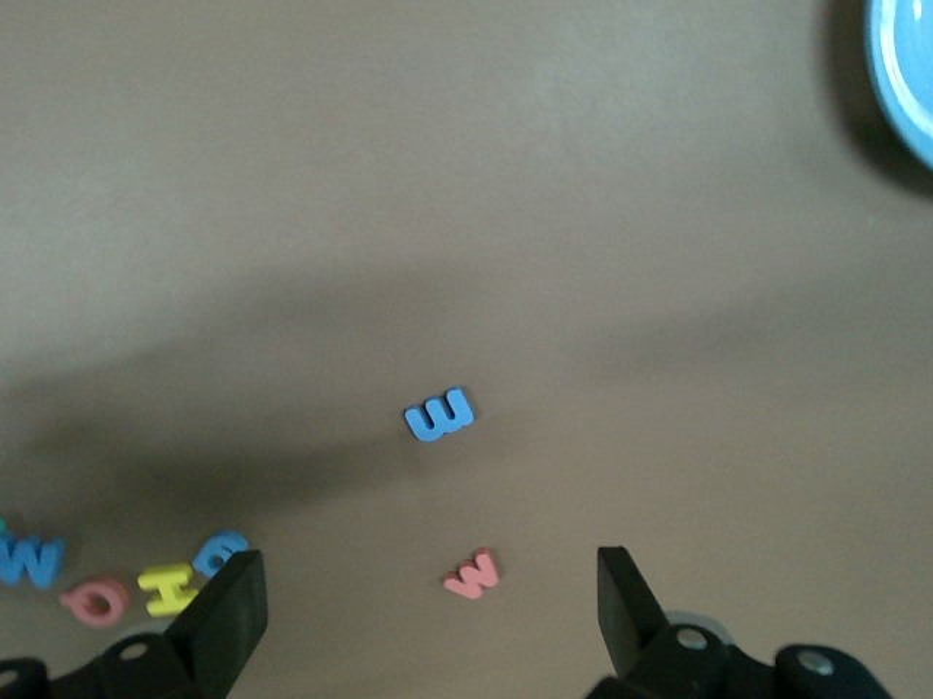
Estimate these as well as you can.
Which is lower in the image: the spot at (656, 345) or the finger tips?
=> the finger tips
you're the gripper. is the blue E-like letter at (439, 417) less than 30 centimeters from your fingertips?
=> yes
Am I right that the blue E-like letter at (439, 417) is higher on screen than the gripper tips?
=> yes
